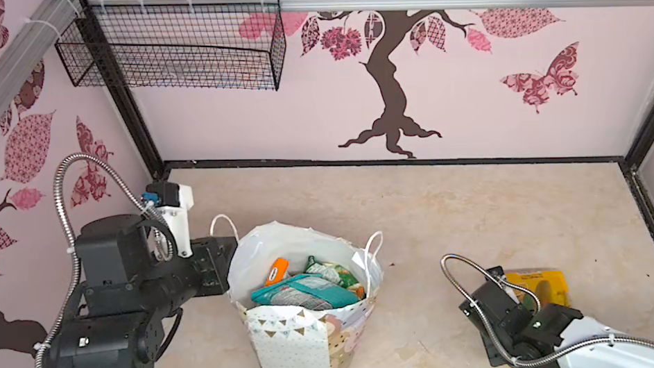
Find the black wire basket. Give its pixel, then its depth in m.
(133, 46), 1.228 m
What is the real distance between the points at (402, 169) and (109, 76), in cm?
66.5
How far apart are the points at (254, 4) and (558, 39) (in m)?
0.62
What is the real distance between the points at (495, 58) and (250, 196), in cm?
62.9
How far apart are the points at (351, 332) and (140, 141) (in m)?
0.74
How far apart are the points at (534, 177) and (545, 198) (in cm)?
7.1
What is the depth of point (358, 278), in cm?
87.6
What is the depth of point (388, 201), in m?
1.17
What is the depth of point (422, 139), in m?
1.24
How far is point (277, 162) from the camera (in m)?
1.27
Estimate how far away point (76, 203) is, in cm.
94.7
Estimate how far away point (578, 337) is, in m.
0.58
